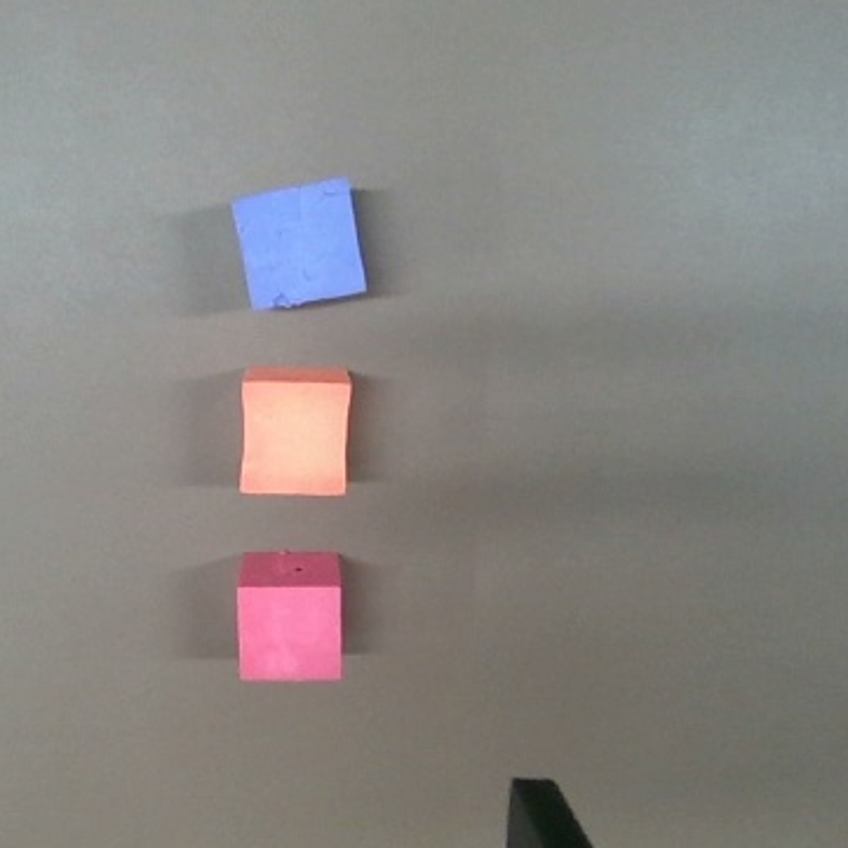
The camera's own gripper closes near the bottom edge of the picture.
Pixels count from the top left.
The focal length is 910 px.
The move that takes the tool tip to the orange block located at (294,405), in its own frame, is 8 mm to the right, 77 mm up and 343 mm forward.
The alignment correction needed for the purple-blue block located at (299,240) in the end effector's frame is 10 mm to the right and 163 mm up.
Along the gripper's pointing direction, the purple-blue block located at (299,240) lies ahead of the fingertips by 326 mm.
